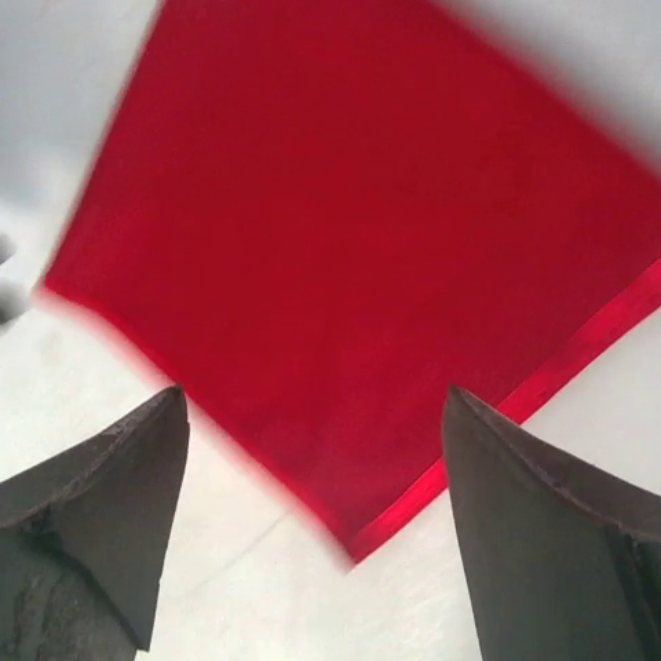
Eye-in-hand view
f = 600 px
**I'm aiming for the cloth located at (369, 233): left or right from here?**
Right.

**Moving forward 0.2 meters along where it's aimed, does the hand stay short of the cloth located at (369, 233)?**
No.

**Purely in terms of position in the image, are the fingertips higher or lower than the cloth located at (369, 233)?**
Lower.

